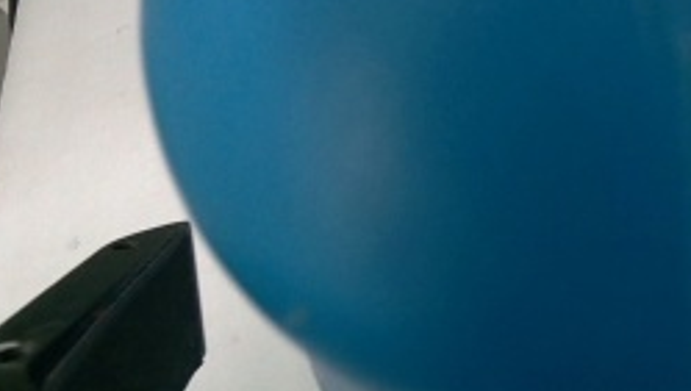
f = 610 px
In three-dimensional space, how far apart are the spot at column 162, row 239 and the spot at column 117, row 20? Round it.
Around 12 in.

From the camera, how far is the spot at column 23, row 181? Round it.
Around 11 in.

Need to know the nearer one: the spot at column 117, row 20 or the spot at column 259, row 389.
The spot at column 259, row 389.

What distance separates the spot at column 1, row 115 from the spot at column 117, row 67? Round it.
Around 2 in.

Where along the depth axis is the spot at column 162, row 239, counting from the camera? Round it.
Around 4 in.

